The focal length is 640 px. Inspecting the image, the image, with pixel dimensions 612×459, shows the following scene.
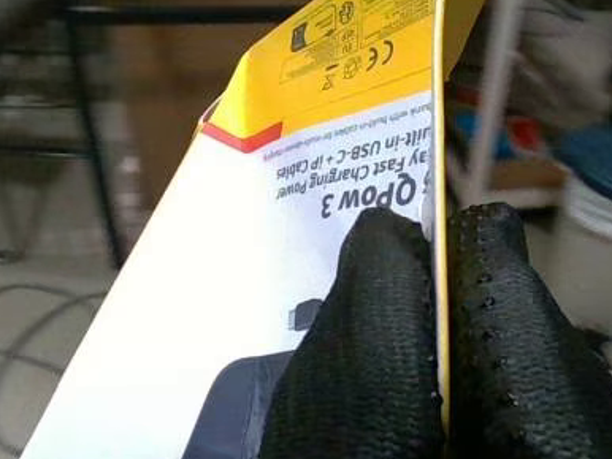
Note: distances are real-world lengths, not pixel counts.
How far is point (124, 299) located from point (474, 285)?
0.286 feet

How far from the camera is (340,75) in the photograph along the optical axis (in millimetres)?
145

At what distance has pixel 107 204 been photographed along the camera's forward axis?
1.153 m

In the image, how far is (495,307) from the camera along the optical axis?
0.066 meters

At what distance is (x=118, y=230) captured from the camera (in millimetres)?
1198

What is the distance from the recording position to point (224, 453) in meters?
0.115

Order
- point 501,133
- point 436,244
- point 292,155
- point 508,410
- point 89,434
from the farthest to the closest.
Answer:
point 501,133, point 292,155, point 89,434, point 436,244, point 508,410

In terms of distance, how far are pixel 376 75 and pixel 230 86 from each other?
5.9cm

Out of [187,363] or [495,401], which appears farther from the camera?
[187,363]

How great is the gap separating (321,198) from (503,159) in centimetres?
118.5

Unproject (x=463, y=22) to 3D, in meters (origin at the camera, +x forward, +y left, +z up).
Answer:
(0.127, -0.032, 0.043)

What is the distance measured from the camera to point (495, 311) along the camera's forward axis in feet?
0.214

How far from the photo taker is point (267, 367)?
12.6cm

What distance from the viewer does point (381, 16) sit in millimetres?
139

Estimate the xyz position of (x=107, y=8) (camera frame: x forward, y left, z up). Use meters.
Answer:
(0.976, 0.293, 0.330)

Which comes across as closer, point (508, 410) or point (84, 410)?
point (508, 410)

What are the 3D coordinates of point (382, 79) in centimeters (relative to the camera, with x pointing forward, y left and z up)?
(13.2, -1.6, 3.1)

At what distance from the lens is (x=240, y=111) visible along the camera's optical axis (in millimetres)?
176

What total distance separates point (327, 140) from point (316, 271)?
30mm

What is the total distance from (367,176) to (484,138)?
1.049 meters

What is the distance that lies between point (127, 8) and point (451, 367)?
101.3 cm

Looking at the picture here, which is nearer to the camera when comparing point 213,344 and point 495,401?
point 495,401

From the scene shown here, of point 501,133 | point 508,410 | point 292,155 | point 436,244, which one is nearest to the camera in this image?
point 508,410
